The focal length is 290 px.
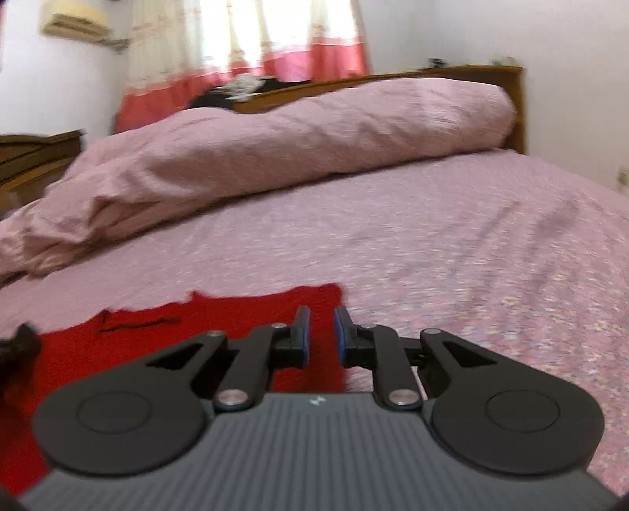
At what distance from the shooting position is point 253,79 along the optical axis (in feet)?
7.030

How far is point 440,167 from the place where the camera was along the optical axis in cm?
53.0

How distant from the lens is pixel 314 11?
6.297 feet

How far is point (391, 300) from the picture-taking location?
23.8 cm

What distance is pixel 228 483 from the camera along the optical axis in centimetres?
3.3

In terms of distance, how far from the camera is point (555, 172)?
0.407 m

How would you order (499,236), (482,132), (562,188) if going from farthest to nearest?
(482,132)
(562,188)
(499,236)

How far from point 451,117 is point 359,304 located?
0.531 meters

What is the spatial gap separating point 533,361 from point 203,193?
1.906ft

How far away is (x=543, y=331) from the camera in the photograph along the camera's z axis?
0.159m

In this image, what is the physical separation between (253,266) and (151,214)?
34.2 cm

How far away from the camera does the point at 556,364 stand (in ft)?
0.435

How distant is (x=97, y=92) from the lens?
171.5 centimetres

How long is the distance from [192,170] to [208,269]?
0.865ft

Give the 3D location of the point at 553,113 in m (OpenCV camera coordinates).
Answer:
(1.379, -0.765, 1.171)

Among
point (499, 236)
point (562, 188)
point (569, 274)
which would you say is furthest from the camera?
point (562, 188)

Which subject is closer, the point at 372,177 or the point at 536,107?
the point at 372,177

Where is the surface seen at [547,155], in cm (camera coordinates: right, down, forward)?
(139.7, -54.0, 132.8)

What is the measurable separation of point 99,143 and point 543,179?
5.287ft

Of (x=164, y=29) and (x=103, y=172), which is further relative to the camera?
(x=164, y=29)

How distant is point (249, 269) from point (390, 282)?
171 mm

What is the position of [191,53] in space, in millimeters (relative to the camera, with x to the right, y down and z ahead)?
(-1141, -1689, 2021)

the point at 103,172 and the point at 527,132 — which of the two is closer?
the point at 103,172
